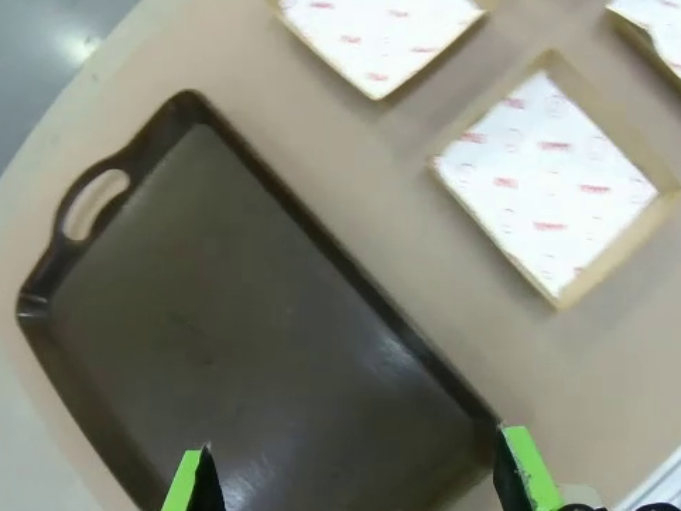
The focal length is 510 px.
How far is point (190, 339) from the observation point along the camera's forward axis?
40.9 centimetres

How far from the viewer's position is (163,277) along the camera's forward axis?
16.54 inches

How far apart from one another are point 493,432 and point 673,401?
144mm

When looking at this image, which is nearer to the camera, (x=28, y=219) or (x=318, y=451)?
(x=318, y=451)

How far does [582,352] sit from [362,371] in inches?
6.46

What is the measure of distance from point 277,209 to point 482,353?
7.51 inches

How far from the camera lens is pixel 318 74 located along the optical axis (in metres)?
0.40

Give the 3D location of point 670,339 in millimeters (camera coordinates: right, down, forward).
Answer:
(245, 59, 321)

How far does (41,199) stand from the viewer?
472 millimetres

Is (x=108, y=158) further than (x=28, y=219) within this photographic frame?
No

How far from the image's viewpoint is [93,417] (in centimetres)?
42.1

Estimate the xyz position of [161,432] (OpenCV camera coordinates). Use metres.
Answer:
(-0.157, 0.153, 0.410)

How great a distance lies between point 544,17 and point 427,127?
13.9 centimetres

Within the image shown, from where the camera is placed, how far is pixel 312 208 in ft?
1.30

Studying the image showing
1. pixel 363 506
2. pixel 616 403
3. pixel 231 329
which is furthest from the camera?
pixel 231 329

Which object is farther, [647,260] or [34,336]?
[34,336]

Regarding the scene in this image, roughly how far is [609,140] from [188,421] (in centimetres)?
40.7

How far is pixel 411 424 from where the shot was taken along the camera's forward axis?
0.36 metres

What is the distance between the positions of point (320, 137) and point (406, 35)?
4.32 inches

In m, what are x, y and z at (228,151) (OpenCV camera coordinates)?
(-0.094, -0.087, 0.415)

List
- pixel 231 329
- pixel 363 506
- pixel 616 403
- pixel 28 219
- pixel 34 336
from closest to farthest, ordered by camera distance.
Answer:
pixel 616 403 < pixel 363 506 < pixel 231 329 < pixel 34 336 < pixel 28 219

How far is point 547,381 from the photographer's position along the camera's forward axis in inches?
13.44

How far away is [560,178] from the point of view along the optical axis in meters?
0.35
